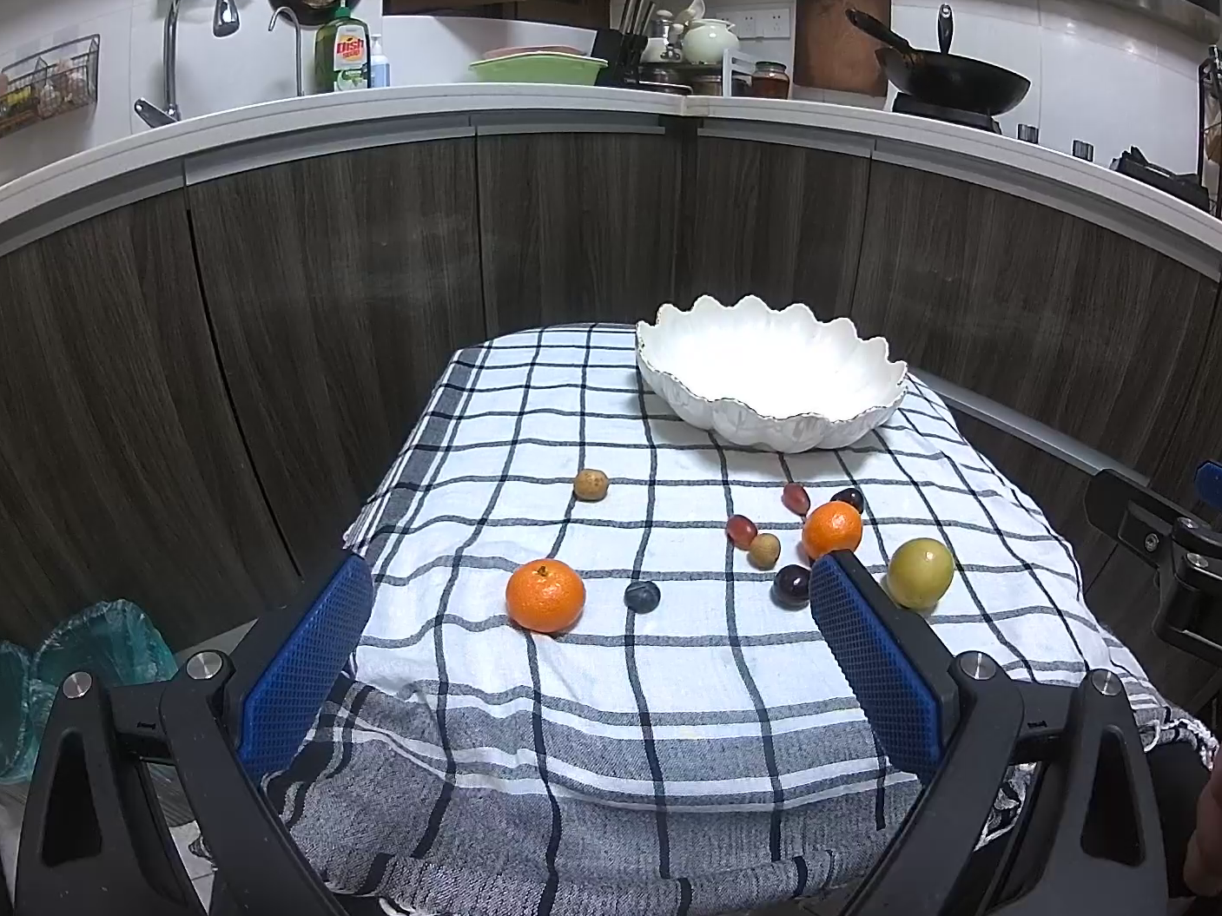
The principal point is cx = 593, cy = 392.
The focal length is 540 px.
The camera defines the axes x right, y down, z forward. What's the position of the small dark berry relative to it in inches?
1.3, 4.7, 12.3
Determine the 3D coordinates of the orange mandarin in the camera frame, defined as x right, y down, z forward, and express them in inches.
-1.0, 4.4, 11.5
